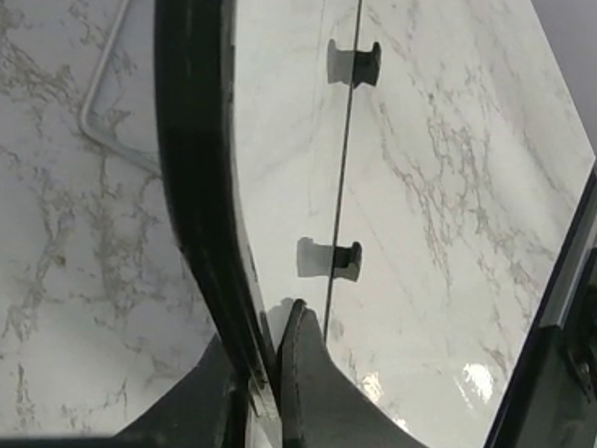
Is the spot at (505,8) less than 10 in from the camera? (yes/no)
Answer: No.
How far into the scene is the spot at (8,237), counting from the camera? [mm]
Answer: ~246 mm.
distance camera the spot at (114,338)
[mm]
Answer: ~271 mm.
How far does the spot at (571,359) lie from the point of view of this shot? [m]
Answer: ~0.613 m.
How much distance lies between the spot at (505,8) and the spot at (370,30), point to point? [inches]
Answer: ~12.0 in.
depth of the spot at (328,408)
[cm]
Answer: ~8.6 cm.
